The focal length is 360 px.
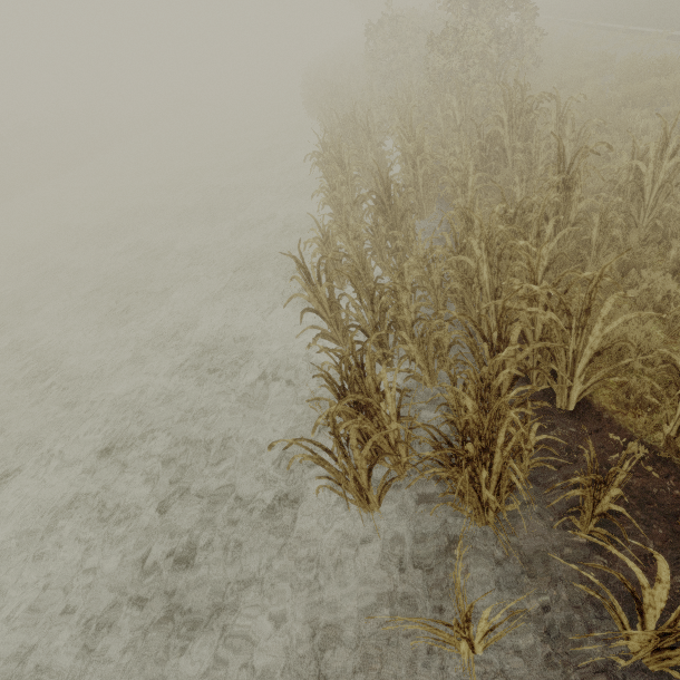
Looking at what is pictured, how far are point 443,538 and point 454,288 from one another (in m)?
3.12

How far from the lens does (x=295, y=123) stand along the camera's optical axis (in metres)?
22.6

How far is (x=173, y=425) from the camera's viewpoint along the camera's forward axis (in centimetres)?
574

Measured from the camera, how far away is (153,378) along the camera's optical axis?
6.83 meters

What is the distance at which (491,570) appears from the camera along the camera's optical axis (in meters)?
3.15

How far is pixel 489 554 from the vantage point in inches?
127

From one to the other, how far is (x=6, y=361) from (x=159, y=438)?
677 centimetres

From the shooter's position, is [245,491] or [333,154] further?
[333,154]

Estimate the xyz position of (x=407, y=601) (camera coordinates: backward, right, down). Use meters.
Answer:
(-3.18, 0.61, 2.34)

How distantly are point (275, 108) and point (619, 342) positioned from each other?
35.0m

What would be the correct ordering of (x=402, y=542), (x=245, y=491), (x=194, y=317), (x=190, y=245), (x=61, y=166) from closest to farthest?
(x=402, y=542)
(x=245, y=491)
(x=194, y=317)
(x=190, y=245)
(x=61, y=166)

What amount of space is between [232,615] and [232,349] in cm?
423

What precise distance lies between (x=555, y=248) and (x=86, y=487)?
7.75 m

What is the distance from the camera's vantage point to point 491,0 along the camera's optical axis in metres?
11.9

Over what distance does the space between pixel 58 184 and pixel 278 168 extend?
102 ft

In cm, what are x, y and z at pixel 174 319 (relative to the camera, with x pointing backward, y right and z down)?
(-828, -380, -47)

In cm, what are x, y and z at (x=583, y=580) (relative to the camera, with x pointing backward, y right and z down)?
(-288, 200, 197)

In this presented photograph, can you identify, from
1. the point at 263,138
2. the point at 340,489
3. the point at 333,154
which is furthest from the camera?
the point at 263,138

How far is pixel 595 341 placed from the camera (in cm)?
313

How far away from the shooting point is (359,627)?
10.4 ft

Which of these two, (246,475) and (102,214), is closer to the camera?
(246,475)
